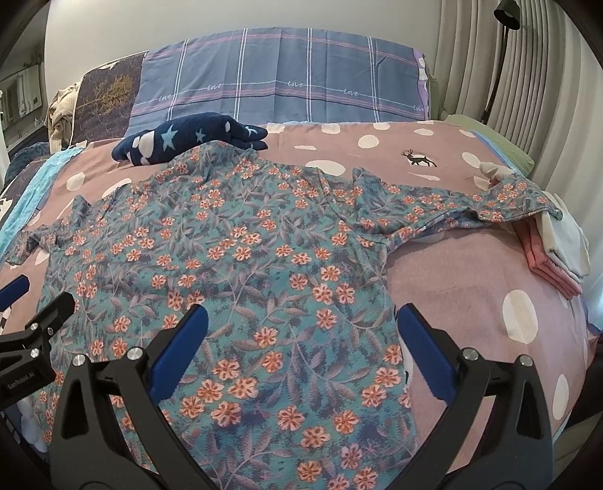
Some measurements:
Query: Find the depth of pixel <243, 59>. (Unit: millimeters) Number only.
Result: 781
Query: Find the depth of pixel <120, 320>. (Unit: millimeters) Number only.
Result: 157
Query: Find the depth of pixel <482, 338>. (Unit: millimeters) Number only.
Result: 159
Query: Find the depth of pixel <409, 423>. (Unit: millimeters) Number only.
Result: 116
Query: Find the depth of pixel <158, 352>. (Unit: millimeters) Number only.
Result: 65
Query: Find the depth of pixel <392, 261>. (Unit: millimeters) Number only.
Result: 227
